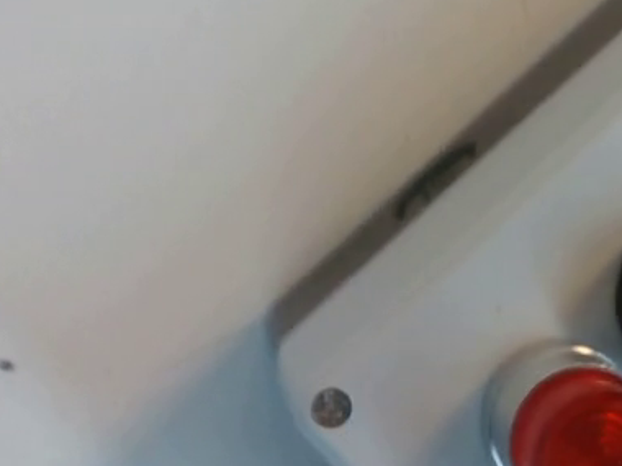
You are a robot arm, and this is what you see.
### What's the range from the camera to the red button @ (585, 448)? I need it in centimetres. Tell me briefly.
I'd say 16.5 cm.

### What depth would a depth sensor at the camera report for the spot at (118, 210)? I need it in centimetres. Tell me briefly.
Roughly 23.6 cm from the viewpoint.

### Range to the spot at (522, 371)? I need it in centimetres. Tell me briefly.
The spot at (522, 371) sits about 17.5 cm away.

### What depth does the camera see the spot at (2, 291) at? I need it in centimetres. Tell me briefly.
Around 23.6 cm.

